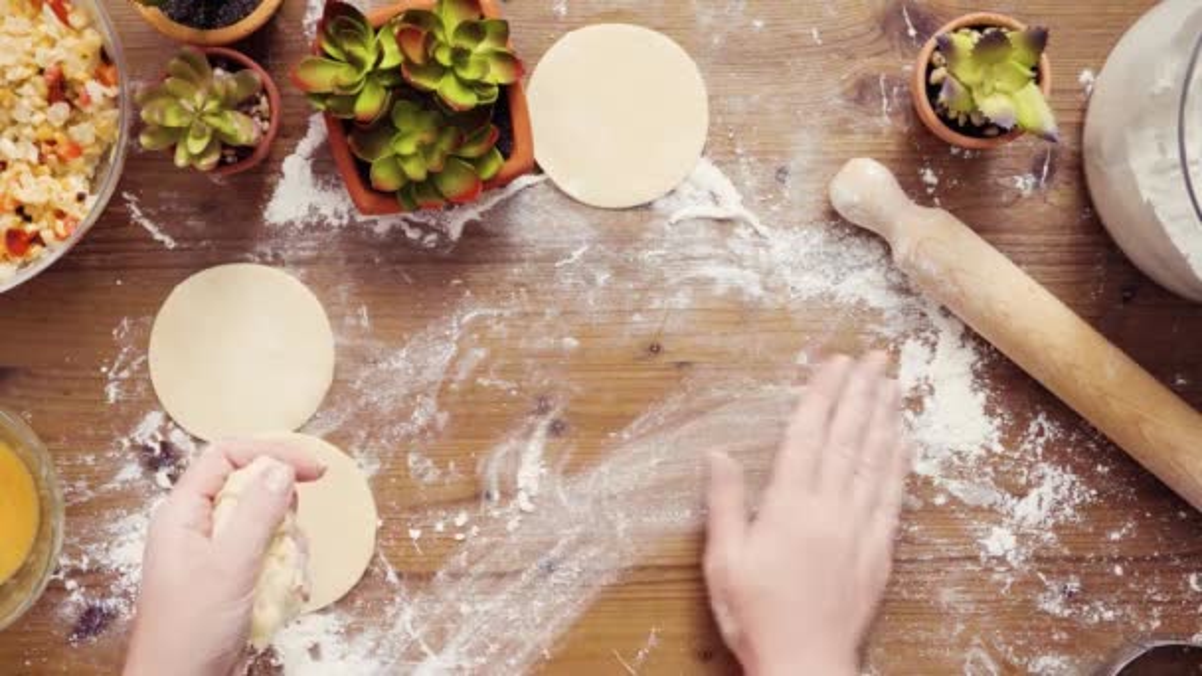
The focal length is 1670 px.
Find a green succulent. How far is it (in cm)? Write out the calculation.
Pixel: (429, 155)
Endpoints: (350, 149), (503, 159)
Apparent size = sqrt((503 - 350)**2 + (159 - 149)**2) = 153 px
Actual size ~ 8.3 cm
Distance from the camera = focal length * actual size / apparent size = 1670 * 8.3 / 153 = 90.6 cm
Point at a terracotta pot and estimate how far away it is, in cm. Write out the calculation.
Pixel: (924, 74)
Endpoints: (938, 135), (1003, 14)
Apparent size = sqrt((1003 - 938)**2 + (135 - 14)**2) = 137 px
Actual size ~ 7.9 cm
Distance from the camera = focal length * actual size / apparent size = 1670 * 7.9 / 137 = 96.3 cm
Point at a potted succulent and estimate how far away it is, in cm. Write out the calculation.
Pixel: (212, 111)
Endpoints: (139, 105), (279, 115)
Apparent size = sqrt((279 - 139)**2 + (115 - 105)**2) = 140 px
Actual size ~ 7.7 cm
Distance from the camera = focal length * actual size / apparent size = 1670 * 7.7 / 140 = 91.8 cm
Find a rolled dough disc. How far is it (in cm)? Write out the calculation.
Pixel: (242, 352)
Endpoints: (151, 364), (333, 340)
Apparent size = sqrt((333 - 151)**2 + (364 - 340)**2) = 184 px
Actual size ~ 10.8 cm
Distance from the camera = focal length * actual size / apparent size = 1670 * 10.8 / 184 = 98.0 cm
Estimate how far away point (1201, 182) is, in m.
0.92
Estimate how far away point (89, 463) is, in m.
0.99
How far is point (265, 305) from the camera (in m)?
0.99
